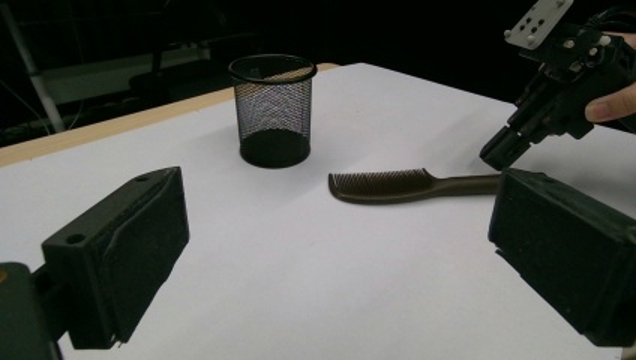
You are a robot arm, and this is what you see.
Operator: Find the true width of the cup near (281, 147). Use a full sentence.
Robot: The real-world width of the cup near (281, 147) is close to 2.9 inches.
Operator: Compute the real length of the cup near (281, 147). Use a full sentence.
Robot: Along its longest axis, the cup near (281, 147) measures 4.9 inches.
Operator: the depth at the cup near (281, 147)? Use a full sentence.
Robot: The cup near (281, 147) sits 13.5 inches from the camera.
